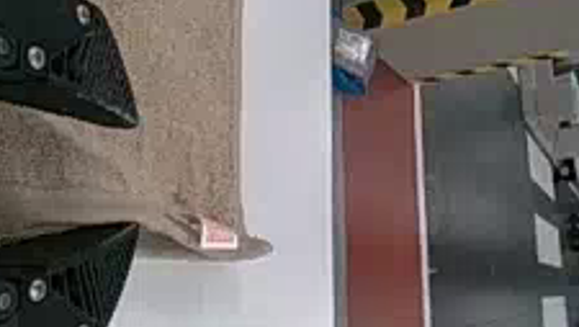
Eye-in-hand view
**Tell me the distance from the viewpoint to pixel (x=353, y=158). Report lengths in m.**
2.38

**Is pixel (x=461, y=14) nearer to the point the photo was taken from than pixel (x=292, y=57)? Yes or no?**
No

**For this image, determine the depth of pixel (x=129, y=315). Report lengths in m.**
0.24

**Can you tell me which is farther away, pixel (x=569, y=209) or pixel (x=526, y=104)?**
pixel (x=569, y=209)

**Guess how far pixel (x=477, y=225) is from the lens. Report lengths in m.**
4.02

